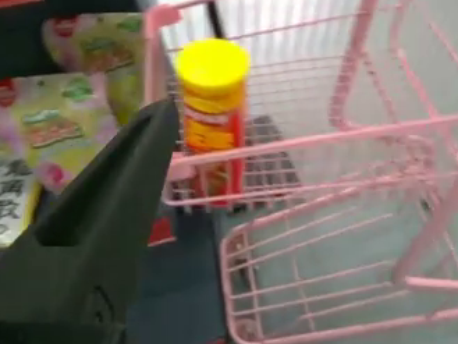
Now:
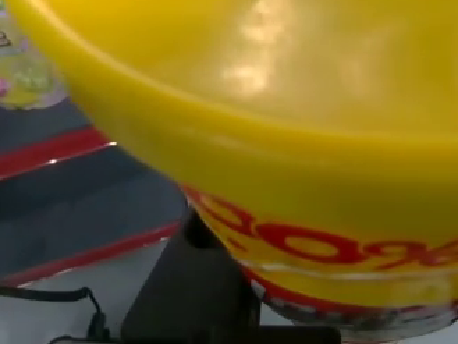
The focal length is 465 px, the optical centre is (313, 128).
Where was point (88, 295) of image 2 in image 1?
out of view
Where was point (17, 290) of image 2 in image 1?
out of view
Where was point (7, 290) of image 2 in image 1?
out of view
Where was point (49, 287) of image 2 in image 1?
out of view
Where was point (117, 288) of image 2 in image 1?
out of view
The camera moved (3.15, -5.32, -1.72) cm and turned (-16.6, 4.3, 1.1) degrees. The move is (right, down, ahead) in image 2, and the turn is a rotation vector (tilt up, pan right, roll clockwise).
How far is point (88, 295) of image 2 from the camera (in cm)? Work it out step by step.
Same point in image 1: out of view, so can't triangulate
Estimated depth ≈ 101.6 cm
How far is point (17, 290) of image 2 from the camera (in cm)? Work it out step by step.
Same point in image 1: out of view, so can't triangulate
Estimated depth ≈ 101.3 cm
